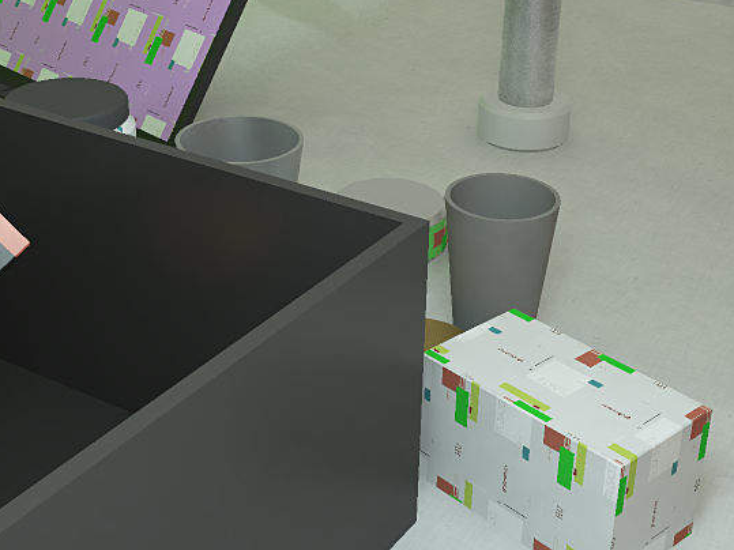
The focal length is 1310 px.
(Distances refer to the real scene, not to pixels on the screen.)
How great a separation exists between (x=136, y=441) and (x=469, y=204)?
0.402 m

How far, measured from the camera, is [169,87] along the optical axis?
1.060m

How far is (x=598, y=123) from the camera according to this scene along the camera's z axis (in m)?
1.155

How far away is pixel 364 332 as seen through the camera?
562 mm

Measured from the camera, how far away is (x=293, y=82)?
48.50 inches

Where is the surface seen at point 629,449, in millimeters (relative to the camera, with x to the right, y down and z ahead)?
(119, 80, 594)

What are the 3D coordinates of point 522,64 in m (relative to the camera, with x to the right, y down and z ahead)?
(0.127, -0.173, 1.072)

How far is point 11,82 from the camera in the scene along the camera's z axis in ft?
3.880

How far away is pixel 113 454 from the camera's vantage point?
43.2 centimetres

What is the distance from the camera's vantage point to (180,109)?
41.21 inches

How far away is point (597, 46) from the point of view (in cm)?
134.3

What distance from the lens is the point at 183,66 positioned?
1.057 metres

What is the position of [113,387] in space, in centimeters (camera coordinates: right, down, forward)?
(-14.3, 6.3, 74.3)

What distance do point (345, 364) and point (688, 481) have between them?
195 mm
